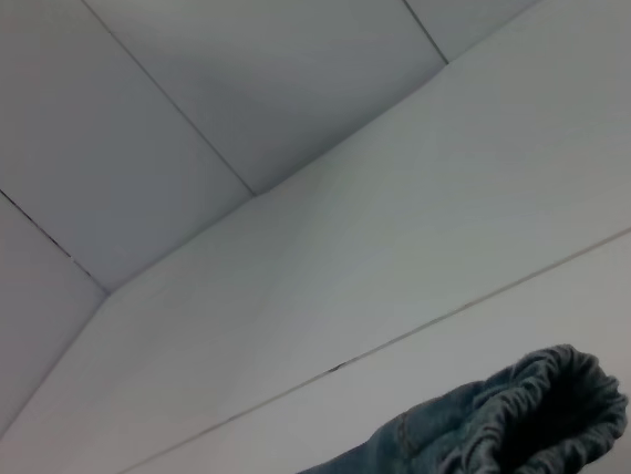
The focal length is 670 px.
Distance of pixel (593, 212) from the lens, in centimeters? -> 43.6 centimeters
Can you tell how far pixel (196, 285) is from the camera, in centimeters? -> 95.4 centimeters
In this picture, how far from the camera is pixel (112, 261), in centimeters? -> 124.4 centimeters
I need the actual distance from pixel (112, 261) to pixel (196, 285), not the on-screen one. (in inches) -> 14.0 inches
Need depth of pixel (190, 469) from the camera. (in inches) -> 21.4 inches
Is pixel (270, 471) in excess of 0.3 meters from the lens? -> yes
